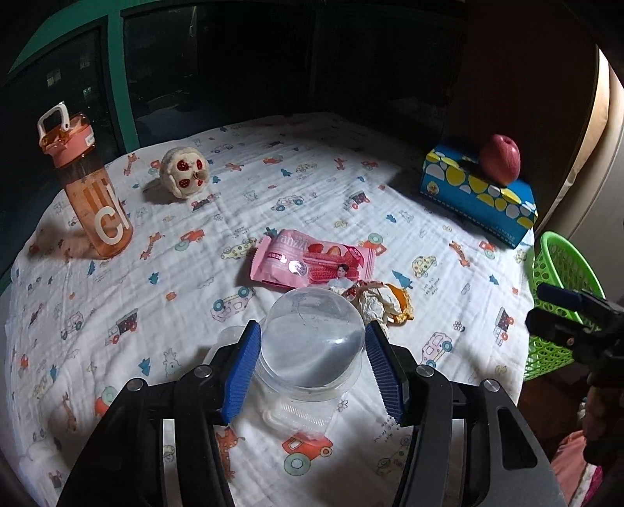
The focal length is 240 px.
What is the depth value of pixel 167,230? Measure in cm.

30.5 cm

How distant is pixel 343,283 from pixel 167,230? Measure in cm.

26.0 cm

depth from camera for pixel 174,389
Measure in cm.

6.5 cm

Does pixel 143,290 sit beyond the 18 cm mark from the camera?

yes

